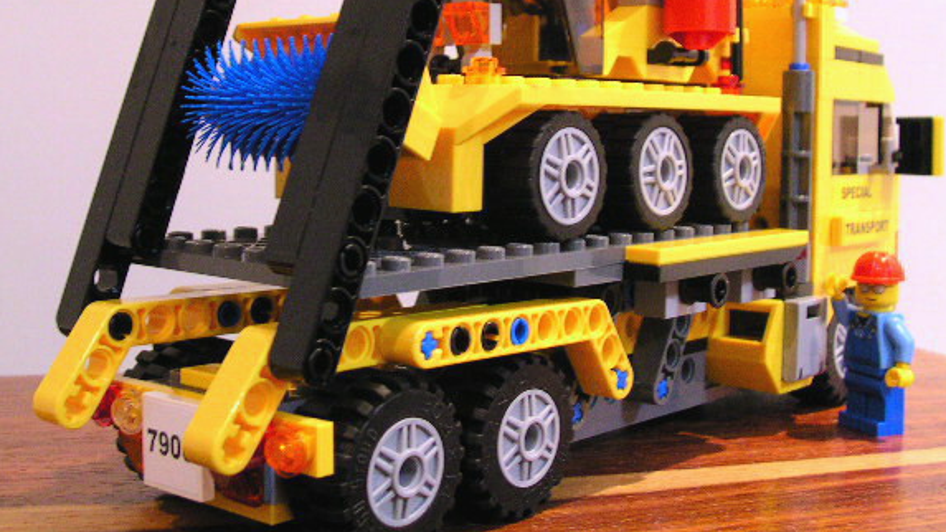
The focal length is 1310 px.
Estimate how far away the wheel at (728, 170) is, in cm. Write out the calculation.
Edges: (730, 116), (730, 222)
Actual size ≈ 2.4 cm
Size in pixels = 222 - 116 = 106 px
Depth = focal length * actual size / size in pixels = 1310 * 2.4 / 106 = 29.7 cm
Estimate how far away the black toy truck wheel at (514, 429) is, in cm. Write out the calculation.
Edges: (515, 357), (514, 522)
Actual size ≈ 3.1 cm
Size in pixels = sqrt((515 - 514)^2 + (522 - 357)^2) = 165 px
Depth = focal length * actual size / size in pixels = 1310 * 3.1 / 165 = 24.6 cm
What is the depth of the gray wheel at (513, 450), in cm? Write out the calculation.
Edges: (513, 357), (513, 522)
Actual size ≈ 3.1 cm
Size in pixels = 522 - 357 = 165 px
Depth = focal length * actual size / size in pixels = 1310 * 3.1 / 165 = 24.6 cm
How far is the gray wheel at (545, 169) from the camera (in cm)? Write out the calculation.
Edges: (557, 112), (557, 241)
Actual size ≈ 2.5 cm
Size in pixels = 241 - 112 = 129 px
Depth = focal length * actual size / size in pixels = 1310 * 2.5 / 129 = 25.4 cm
